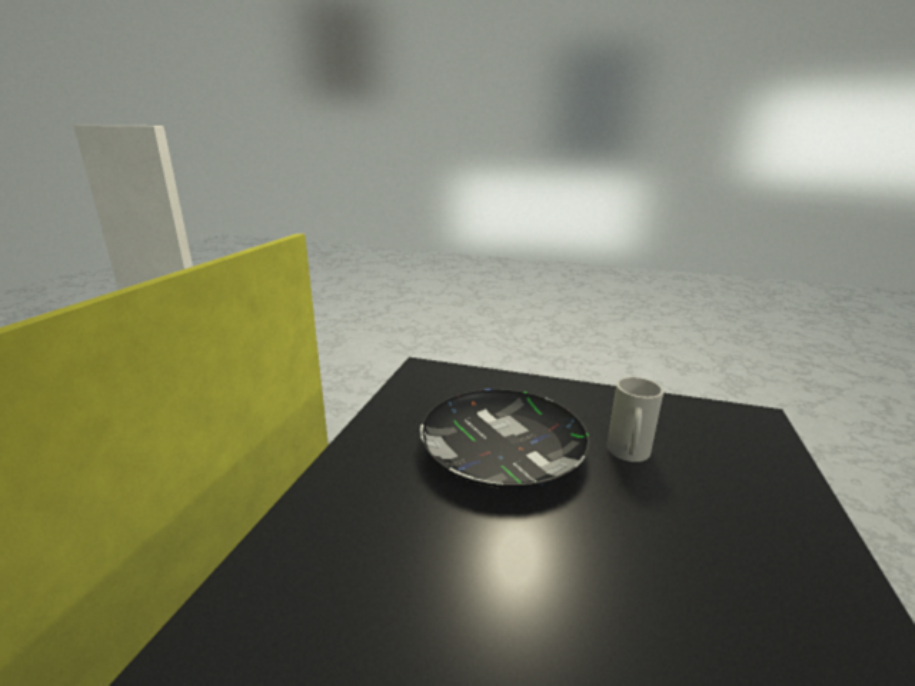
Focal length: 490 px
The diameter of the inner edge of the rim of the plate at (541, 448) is 10.2 inches.
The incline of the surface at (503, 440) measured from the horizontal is 0 deg.
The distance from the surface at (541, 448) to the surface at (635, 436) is 5.9 inches.
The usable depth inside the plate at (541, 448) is 1.1 inches.
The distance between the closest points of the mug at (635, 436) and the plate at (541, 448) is 1.5 inches.
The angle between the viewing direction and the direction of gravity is 66 deg.
